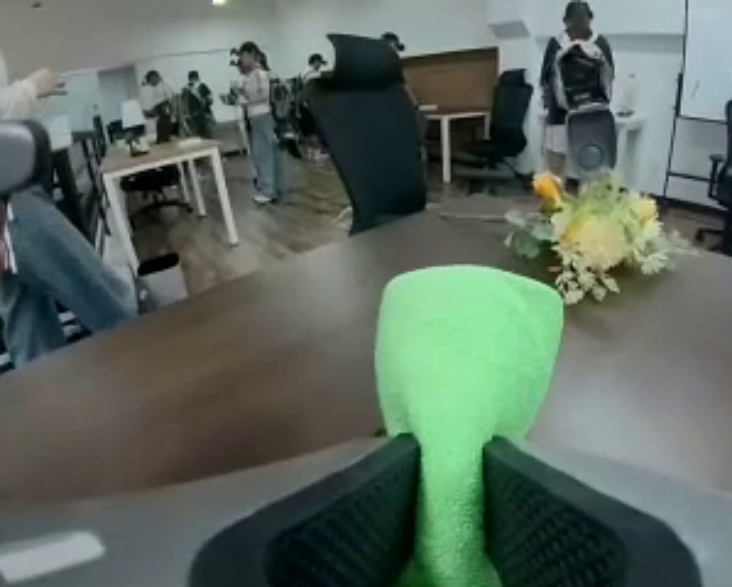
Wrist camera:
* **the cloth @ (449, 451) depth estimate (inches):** 4.0
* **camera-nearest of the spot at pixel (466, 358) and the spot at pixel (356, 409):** spot at pixel (466, 358)
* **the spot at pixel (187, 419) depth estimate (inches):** 10.8
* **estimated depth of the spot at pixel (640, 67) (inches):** 82.7
